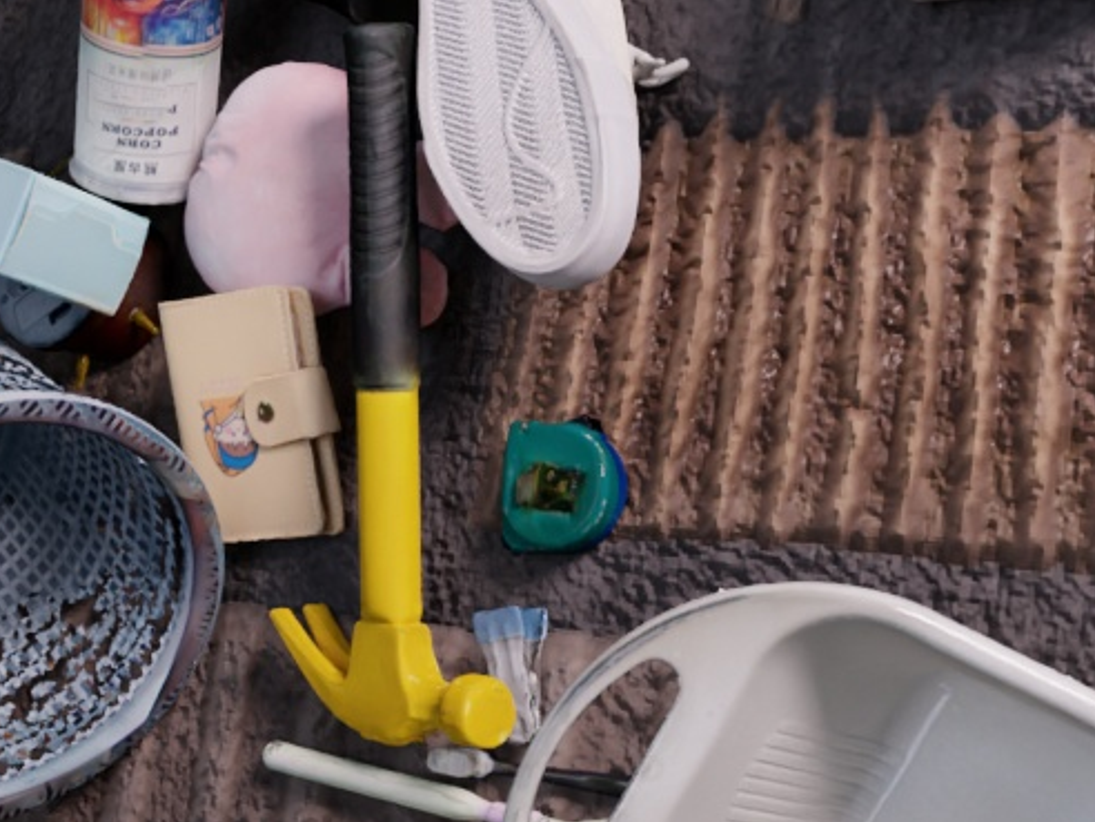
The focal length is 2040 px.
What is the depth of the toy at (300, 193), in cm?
93.0
